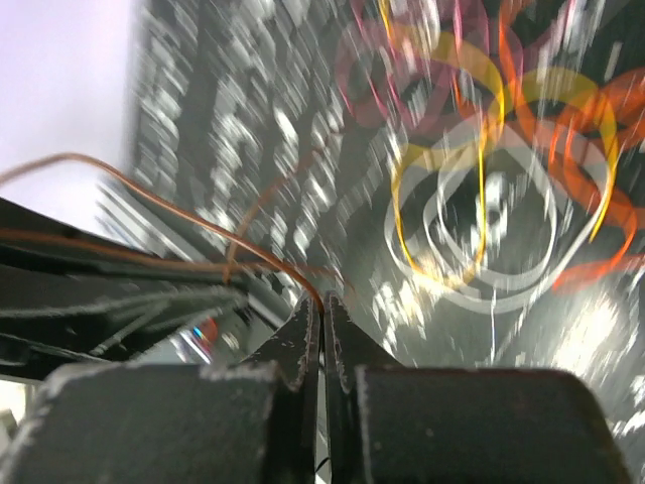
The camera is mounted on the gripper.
- What's the depth of the surface at column 208, row 268 in this frame, in cm? Roughly is fine. Leave out the unit.
= 19
- How far into the scene is the surface at column 62, row 232, counting from the camera, in cm? Roughly is fine. Leave out the unit.
= 17
- Can you see whether the surface at column 584, row 143 or the surface at column 201, row 112 is farther from the camera?
= surface at column 201, row 112
